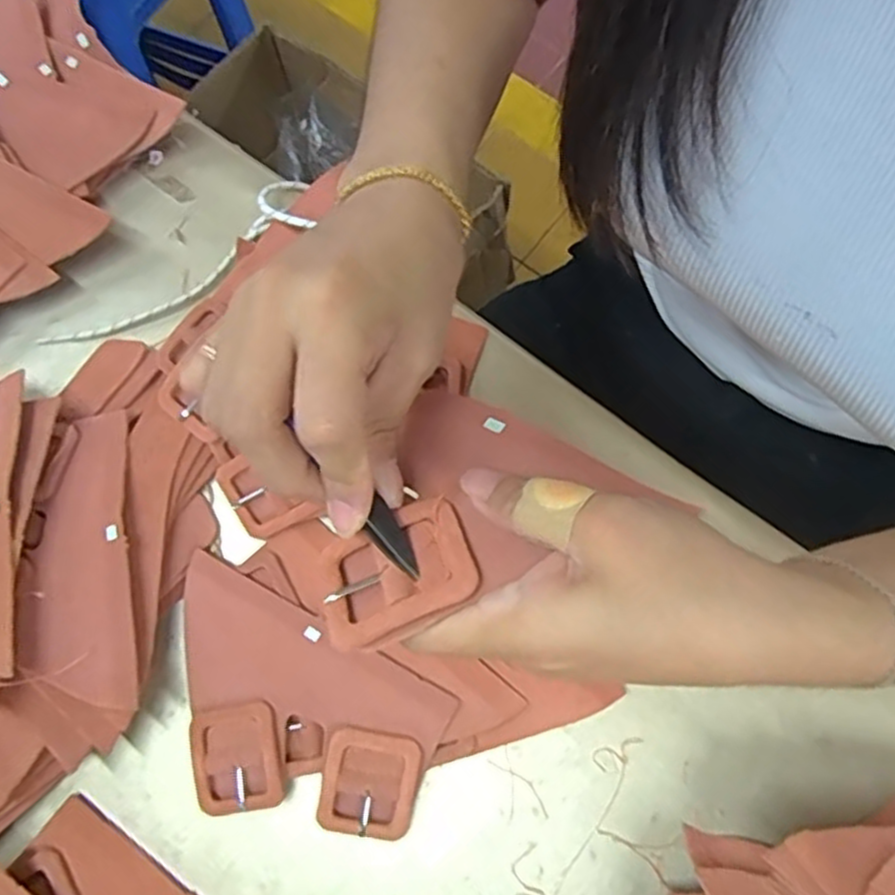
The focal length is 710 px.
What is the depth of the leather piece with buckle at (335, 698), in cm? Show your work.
Edge pixels: (215, 556), (215, 815)
Physical size ≈ 13.5 cm
Apparent size = 815 - 556 = 259 px
Depth = focal length × physical size / apparent size = 710 × 13.5 / 259 = 37.0 cm
